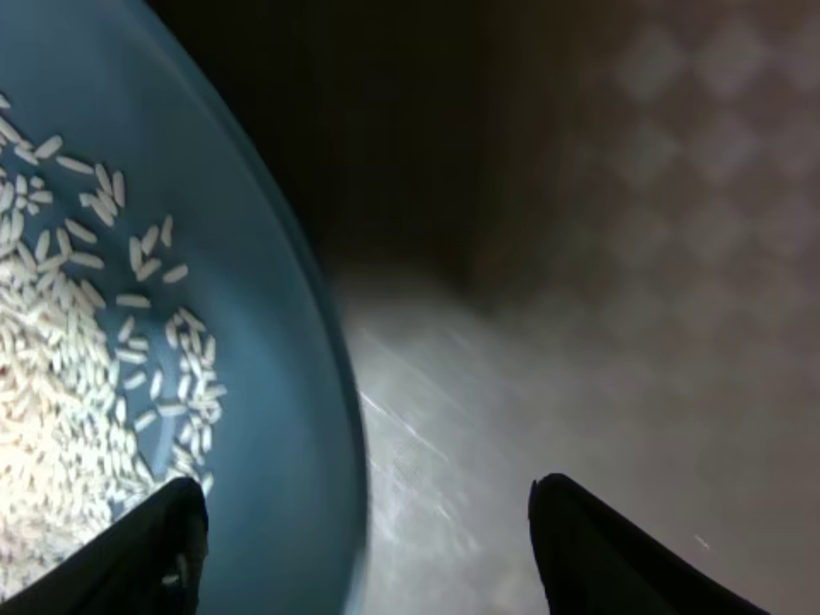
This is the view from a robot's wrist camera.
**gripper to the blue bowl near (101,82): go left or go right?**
Left.

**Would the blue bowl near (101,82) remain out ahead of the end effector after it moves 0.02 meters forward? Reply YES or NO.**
YES.

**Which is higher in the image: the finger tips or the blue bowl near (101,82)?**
The blue bowl near (101,82).

